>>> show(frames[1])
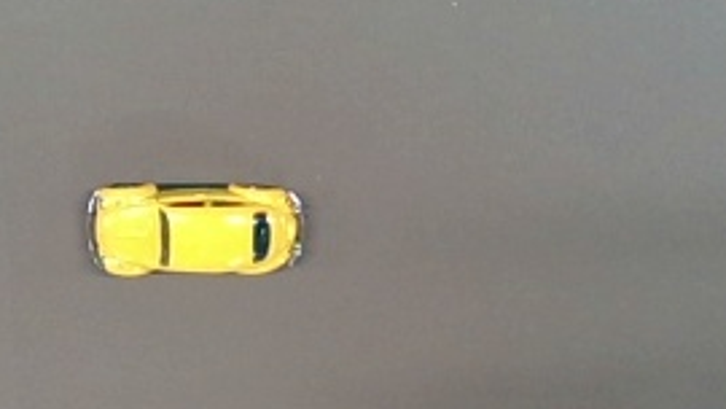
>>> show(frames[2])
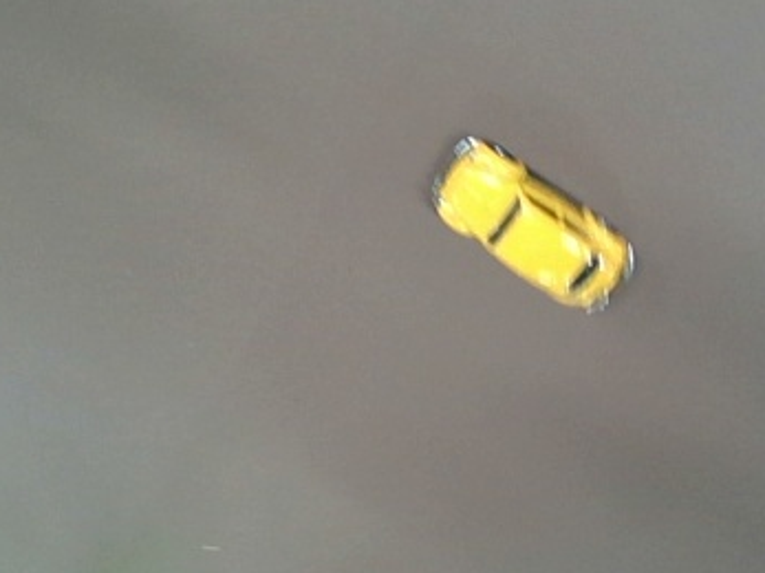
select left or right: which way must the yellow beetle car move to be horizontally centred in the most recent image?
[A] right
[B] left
[B] left

